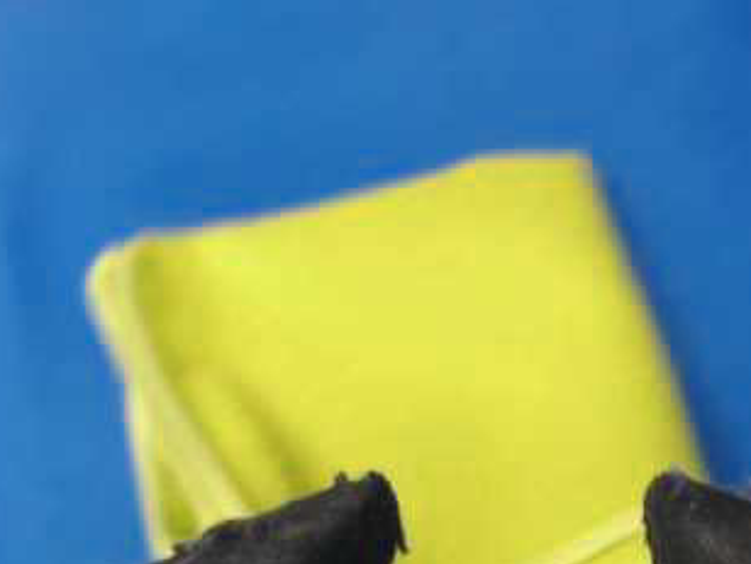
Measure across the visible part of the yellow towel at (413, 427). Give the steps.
Actual size ≈ 13.8 cm
Edge pixels: (140, 491), (668, 369)
Size in pixels = √((668 - 140)² + (491 - 369)²) = 542 px
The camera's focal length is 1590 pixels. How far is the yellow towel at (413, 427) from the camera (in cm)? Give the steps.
Depth = focal length × actual size / size in pixels = 1590 × 13.8 / 542 = 40.5 cm
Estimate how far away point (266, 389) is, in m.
0.41
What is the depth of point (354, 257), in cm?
44.1
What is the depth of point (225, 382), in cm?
41.5
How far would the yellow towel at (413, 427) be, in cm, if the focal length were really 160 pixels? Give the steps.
Depth = focal length × actual size / size in pixels = 160 × 13.8 / 542 = 4.1 cm
